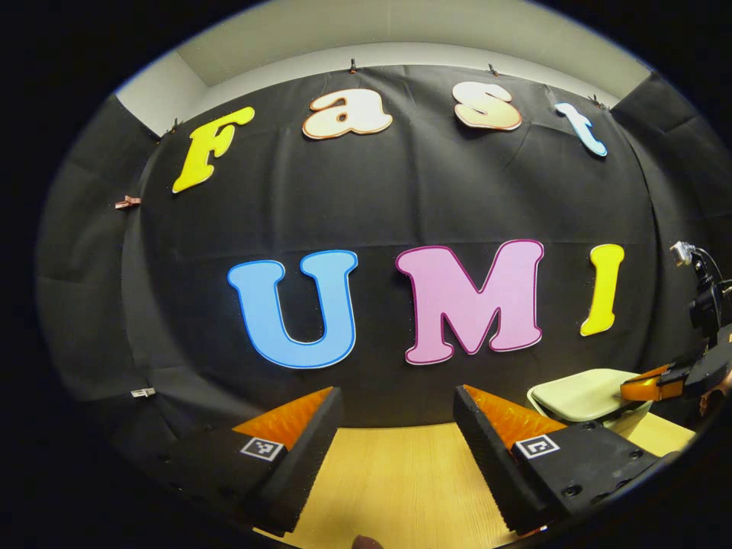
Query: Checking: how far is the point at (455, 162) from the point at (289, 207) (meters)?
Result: Best guess: 0.41 meters.
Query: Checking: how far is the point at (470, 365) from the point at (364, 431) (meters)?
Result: Best guess: 0.42 meters.
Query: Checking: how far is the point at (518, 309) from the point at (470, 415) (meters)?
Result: Best guess: 0.51 meters.
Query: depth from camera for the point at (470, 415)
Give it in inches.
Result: Depth: 4 inches.
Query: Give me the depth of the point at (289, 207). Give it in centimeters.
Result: Close to 54 centimeters.
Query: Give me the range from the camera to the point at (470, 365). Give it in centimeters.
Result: About 52 centimeters from the camera.
